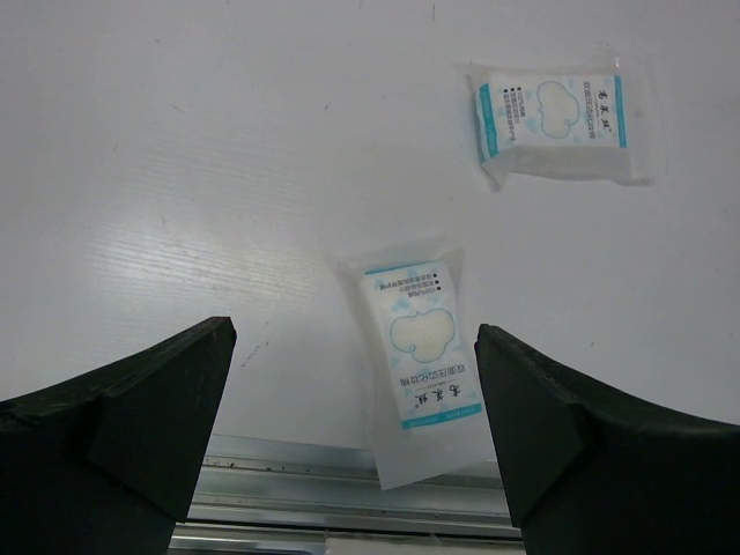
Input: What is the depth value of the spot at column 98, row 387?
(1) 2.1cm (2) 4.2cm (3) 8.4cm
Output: 3
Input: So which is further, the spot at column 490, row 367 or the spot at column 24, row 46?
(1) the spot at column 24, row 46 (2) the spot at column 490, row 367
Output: 1
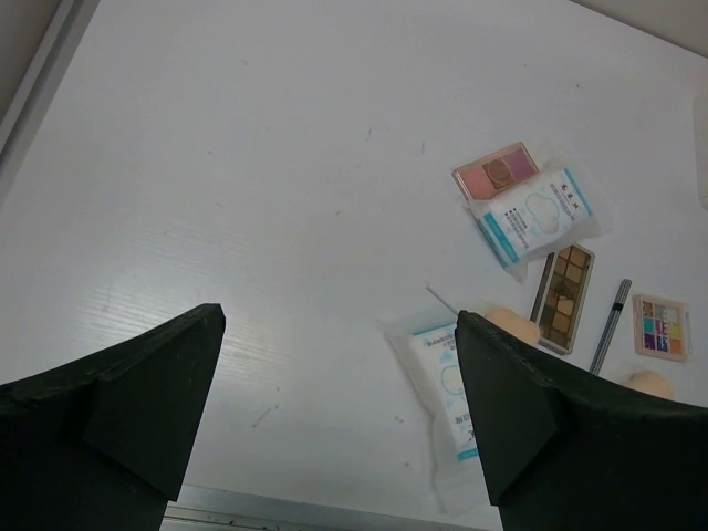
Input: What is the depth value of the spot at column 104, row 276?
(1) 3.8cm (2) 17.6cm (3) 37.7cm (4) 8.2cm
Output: 3
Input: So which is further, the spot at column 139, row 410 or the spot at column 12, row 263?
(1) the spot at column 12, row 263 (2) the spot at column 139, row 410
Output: 1
